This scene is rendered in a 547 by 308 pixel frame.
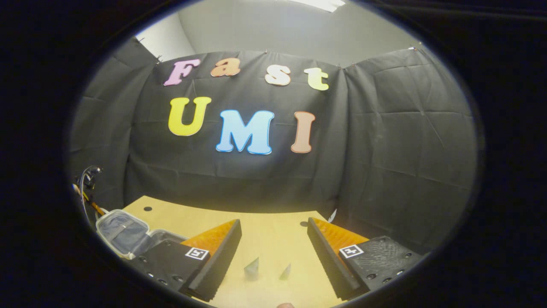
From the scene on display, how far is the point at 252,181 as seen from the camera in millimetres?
782

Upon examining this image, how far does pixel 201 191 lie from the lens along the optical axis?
2.400 ft

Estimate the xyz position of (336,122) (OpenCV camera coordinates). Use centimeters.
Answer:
(41.6, -27.0, 81.9)

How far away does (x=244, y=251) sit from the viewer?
1.223 ft

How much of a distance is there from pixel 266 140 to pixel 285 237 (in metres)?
0.583

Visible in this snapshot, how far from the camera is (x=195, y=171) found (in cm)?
72.1

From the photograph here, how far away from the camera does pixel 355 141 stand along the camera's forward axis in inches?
30.12

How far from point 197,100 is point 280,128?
57.4 cm

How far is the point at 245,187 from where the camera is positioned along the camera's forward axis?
2.549 feet

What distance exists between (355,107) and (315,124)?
345 mm

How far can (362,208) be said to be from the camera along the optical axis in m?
0.637

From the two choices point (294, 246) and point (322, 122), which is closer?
point (294, 246)

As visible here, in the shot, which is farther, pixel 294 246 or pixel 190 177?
pixel 190 177

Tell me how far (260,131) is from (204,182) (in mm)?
492

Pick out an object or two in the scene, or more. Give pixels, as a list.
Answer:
- open suitcase (124, 233)

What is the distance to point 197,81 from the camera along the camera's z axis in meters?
0.675

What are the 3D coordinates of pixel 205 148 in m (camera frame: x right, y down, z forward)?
(-0.402, -0.062, 0.725)

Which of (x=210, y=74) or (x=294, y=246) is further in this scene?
(x=210, y=74)
